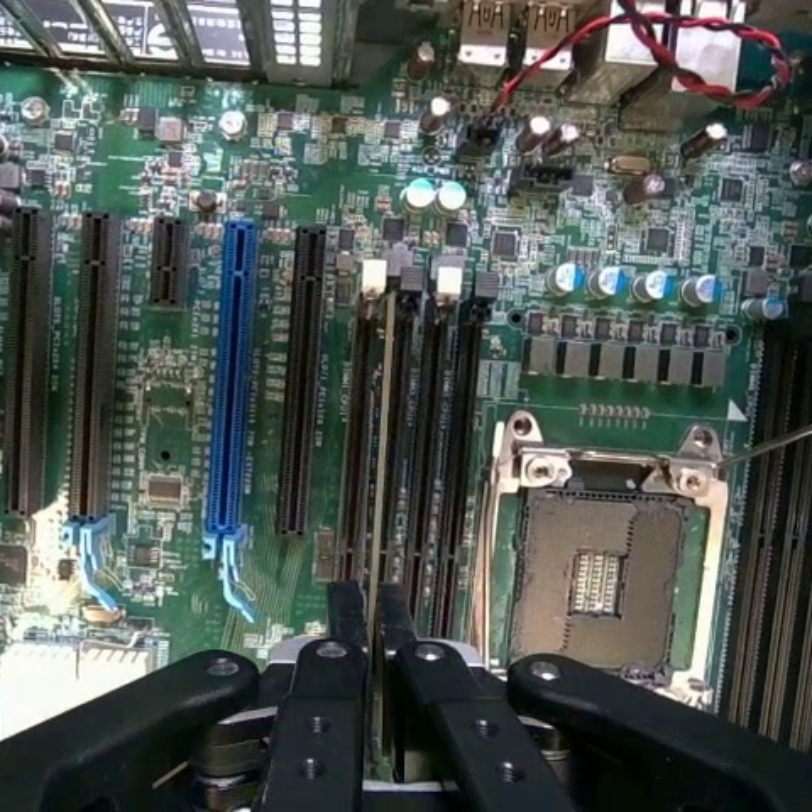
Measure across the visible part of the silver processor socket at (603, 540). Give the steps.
Real size ≈ 7.4 cm
Edges: (487, 527), (720, 554)
Apparent size = √((720 − 487)² + (554 − 527)²) = 235 px
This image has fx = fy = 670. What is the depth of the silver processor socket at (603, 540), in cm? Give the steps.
Distance = focal length × real size ÷ apparent size = 670 × 7.4 ÷ 235 = 21.1 cm
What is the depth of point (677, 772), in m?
0.08
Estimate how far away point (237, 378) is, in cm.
18.9
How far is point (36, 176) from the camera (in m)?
0.19
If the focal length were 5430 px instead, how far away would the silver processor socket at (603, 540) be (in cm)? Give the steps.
Distance = focal length × real size ÷ apparent size = 5430 × 7.4 ÷ 235 = 171.0 cm
